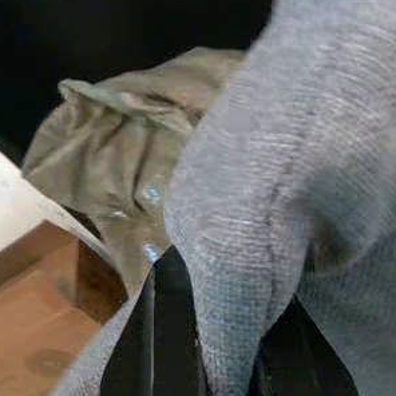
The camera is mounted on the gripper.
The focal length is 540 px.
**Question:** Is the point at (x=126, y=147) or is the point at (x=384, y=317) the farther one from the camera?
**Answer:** The point at (x=126, y=147).

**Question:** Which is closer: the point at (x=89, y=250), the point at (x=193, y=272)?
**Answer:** The point at (x=193, y=272).

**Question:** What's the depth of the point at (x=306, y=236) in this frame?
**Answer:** 74 mm.

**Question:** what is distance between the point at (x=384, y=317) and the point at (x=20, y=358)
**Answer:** 997 mm.

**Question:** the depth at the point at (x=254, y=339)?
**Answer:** 73 mm.

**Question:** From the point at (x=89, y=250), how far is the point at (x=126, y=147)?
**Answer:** 393 mm.

